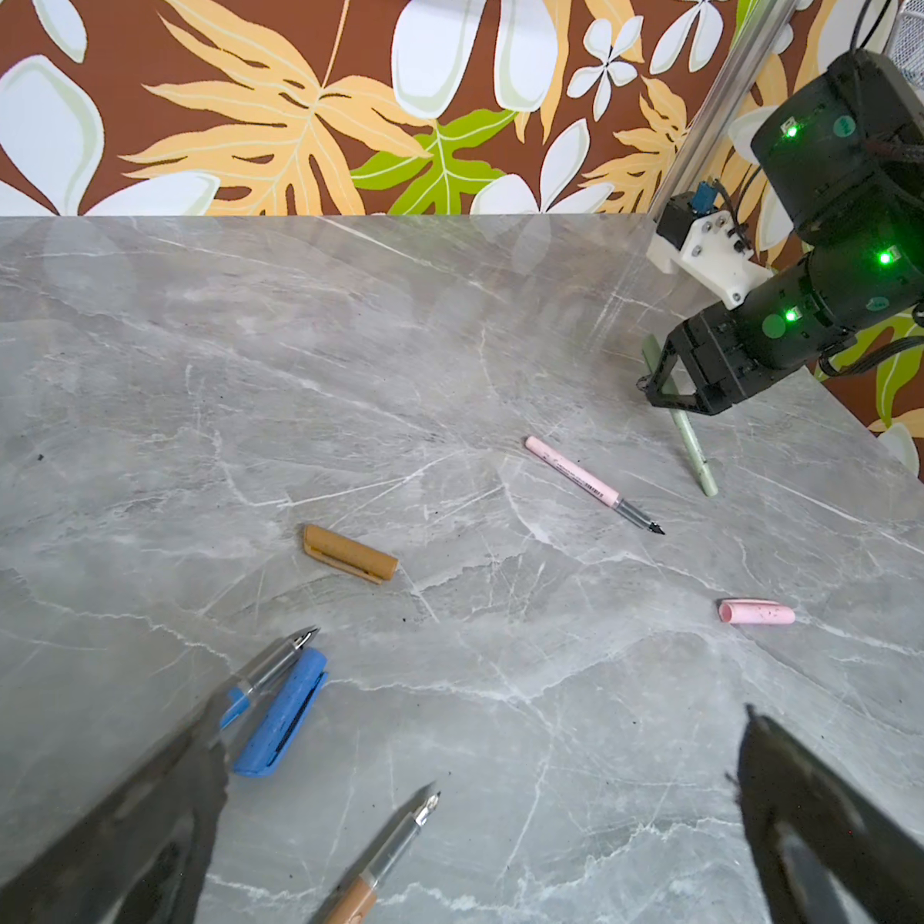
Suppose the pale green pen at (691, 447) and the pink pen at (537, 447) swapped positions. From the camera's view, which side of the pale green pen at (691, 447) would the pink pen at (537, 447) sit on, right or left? right
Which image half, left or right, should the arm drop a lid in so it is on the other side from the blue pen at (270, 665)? right
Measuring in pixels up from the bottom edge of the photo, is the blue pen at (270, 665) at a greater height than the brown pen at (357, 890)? yes
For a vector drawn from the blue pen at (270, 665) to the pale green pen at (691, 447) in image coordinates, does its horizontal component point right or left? right
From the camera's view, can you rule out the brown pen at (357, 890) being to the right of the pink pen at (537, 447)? yes
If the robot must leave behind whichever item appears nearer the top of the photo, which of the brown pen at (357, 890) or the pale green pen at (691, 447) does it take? the brown pen
